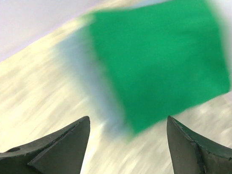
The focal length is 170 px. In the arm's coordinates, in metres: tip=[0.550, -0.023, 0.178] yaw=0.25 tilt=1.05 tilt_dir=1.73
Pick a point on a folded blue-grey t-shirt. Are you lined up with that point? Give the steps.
Folded blue-grey t-shirt: pixel (77, 63)
Going straight down, the gripper lands at: (119, 124)
Offset right in the image ≈ -0.077 m
Offset up in the image ≈ 0.110 m
Image right, in the arm's axes = (cos(yaw), sin(yaw)) = (cos(0.25), sin(0.25)) = (0.969, 0.247)
Image up, in the arm's axes = (-sin(yaw), cos(yaw)) = (-0.247, 0.969)
Move = offset right * image right + offset up * image up = -0.077 * (0.969, 0.247) + 0.110 * (-0.247, 0.969) = (-0.102, 0.088) m
Target = tip + move = (0.550, -0.023) + (-0.102, 0.088) = (0.448, 0.065) m
Length of the move = sqrt((-0.102)^2 + 0.088^2) = 0.135 m
Lined up (within 0.02 m)? 0.135 >= 0.02, so no
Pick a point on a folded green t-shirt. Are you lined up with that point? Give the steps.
Folded green t-shirt: pixel (164, 59)
Going straight down, the gripper lands at: (119, 124)
Offset right in the image ≈ 0.081 m
Offset up in the image ≈ 0.120 m
Image right, in the arm's axes = (cos(yaw), sin(yaw)) = (cos(0.25), sin(0.25)) = (0.969, 0.247)
Image up, in the arm's axes = (-sin(yaw), cos(yaw)) = (-0.247, 0.969)
Move = offset right * image right + offset up * image up = 0.081 * (0.969, 0.247) + 0.120 * (-0.247, 0.969) = (0.049, 0.136) m
Target = tip + move = (0.550, -0.023) + (0.049, 0.136) = (0.599, 0.113) m
Length of the move = sqrt(0.049^2 + 0.136^2) = 0.145 m
Lined up (within 0.02 m)? 0.145 >= 0.02, so no
